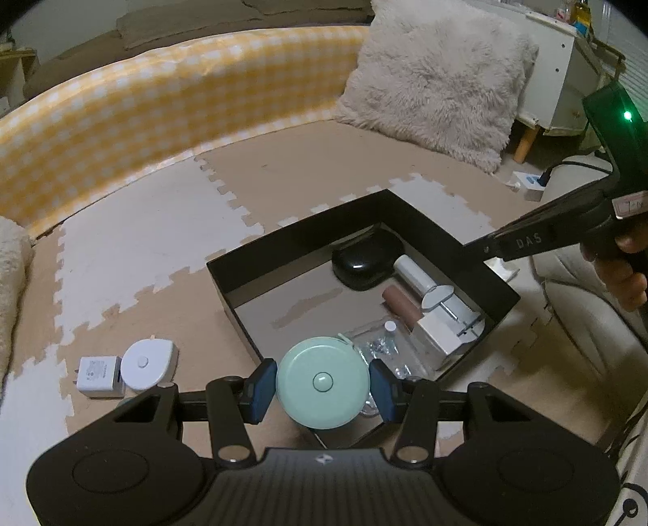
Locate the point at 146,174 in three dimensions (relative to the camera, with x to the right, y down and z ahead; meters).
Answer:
(-0.326, -0.223, 0.456)

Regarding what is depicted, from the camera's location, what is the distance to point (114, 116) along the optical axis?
32.8 centimetres

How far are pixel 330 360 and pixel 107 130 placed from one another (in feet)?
1.643

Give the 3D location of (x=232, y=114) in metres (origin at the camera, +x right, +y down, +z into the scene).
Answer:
(-0.170, -0.338, 0.475)

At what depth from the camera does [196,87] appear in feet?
1.243

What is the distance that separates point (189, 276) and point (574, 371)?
0.446 meters

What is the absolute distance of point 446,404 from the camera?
9.2 cm

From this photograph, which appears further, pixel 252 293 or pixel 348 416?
pixel 252 293

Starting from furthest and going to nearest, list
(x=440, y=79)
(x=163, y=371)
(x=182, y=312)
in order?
(x=440, y=79) → (x=182, y=312) → (x=163, y=371)

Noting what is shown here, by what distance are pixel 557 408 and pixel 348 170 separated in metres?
0.434

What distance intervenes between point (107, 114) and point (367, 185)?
1.422ft

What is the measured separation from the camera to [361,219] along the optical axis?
12.21 inches

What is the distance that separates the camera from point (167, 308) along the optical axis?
0.285 metres

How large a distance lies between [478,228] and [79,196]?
0.668m

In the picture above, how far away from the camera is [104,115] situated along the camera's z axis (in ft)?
1.030

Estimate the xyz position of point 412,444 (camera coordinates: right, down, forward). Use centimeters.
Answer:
(2.2, 3.6, 6.4)

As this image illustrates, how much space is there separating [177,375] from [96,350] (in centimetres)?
11.1

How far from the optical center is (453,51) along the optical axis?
1.230 ft

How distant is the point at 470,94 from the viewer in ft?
1.356

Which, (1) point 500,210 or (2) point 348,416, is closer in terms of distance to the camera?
(2) point 348,416

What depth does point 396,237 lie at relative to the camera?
0.311 meters

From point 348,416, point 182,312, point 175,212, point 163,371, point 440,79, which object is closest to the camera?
point 348,416
